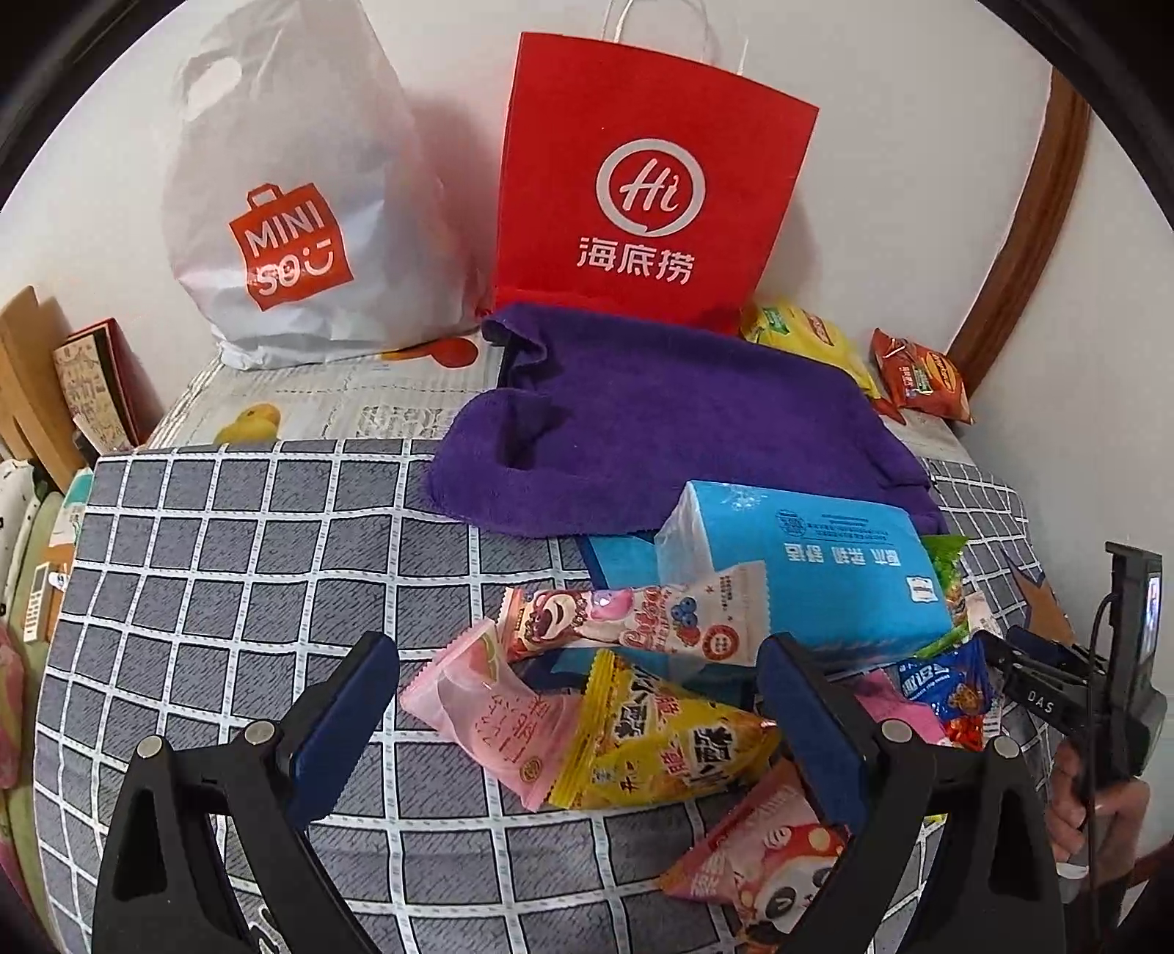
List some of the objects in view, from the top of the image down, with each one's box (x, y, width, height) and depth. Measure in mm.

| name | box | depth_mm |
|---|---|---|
| red paper bag | [495, 33, 322, 300] | 272 |
| yellow snack bag | [741, 299, 142, 101] | 397 |
| purple towel | [427, 305, 519, 232] | 306 |
| red snack bag | [872, 329, 101, 94] | 442 |
| blue tissue pack | [655, 481, 297, 191] | 180 |
| green snack bag | [914, 535, 55, 123] | 215 |
| pink bear snack package | [498, 561, 271, 105] | 152 |
| pink bear snack package | [398, 620, 183, 191] | 163 |
| yellow snack bag | [549, 650, 232, 159] | 148 |
| pink snack bag | [849, 670, 101, 75] | 185 |
| red snack bag | [658, 760, 186, 192] | 113 |

